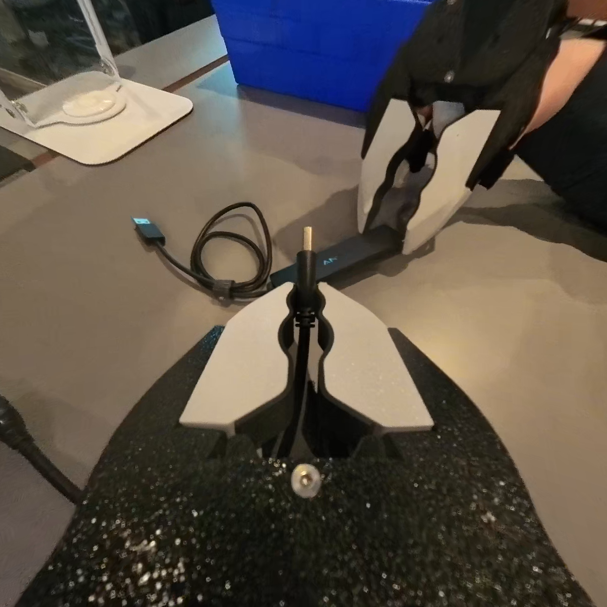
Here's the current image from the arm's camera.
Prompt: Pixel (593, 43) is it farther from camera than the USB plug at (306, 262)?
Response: yep

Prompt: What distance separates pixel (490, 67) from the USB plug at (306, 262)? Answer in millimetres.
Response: 154

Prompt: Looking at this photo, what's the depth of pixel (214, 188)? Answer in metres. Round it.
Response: 0.26

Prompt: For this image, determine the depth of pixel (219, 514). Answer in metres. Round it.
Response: 0.05

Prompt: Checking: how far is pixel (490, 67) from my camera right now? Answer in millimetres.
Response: 141

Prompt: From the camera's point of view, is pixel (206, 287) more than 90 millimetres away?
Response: yep

